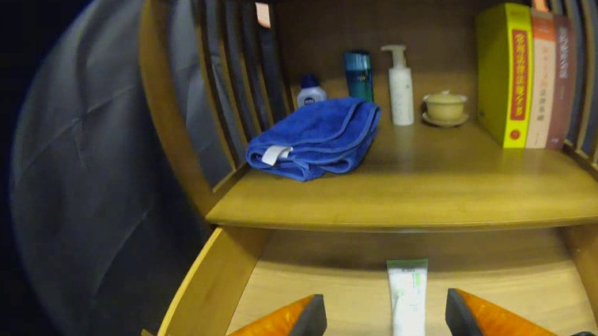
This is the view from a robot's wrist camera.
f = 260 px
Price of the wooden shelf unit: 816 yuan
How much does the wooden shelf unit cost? The wooden shelf unit costs 816 yuan.
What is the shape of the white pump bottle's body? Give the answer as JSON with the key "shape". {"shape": "cylindrical"}
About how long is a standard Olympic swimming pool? A standard Olympic swimming pool is 50 metres long.
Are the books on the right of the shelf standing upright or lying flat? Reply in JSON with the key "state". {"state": "upright"}
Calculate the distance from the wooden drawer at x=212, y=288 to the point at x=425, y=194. 30.0 cm
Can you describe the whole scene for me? A wooden shelf unit holds a blue cloth, some bottles, a small cup on a saucer and a few thick books on its upper level. A white and green tube is on the level below, between the orange and black fingers of a gripper. Dark grey fabric hangs on the left side.
